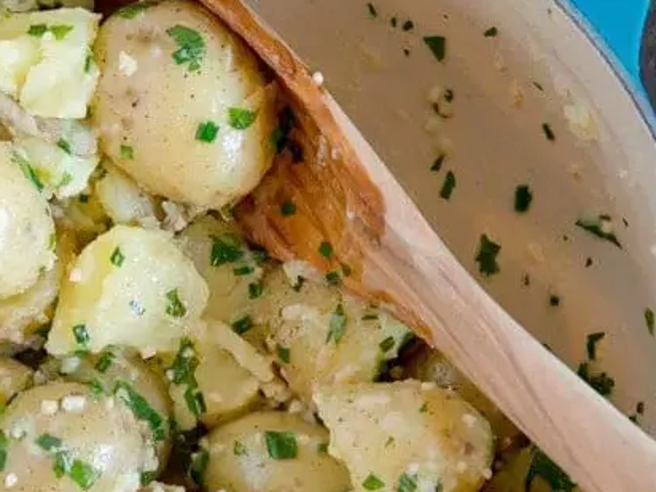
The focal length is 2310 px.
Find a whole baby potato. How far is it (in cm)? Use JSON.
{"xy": [182, 104], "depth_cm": 53.4}
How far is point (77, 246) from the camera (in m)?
0.56
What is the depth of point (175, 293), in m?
0.55
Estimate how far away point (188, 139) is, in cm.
53.6
